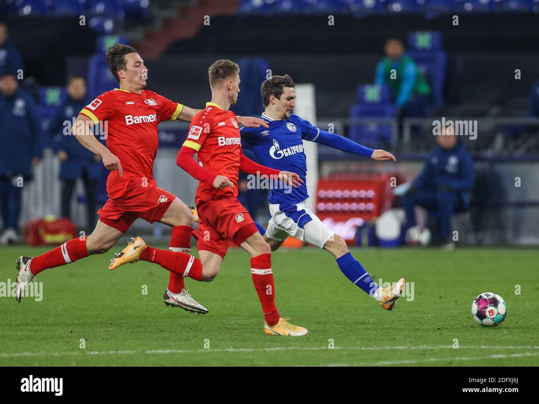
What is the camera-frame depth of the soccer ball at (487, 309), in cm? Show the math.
Edge pixels: (471, 309), (507, 309)
Real size across the view ≈ 25.5 cm
Size in pixels = 507 - 471 = 36 px
Focal length ≈ 950 px
Distance = focal length × real size / size in pixels = 950 × 25.5 / 36 = 672.9 cm
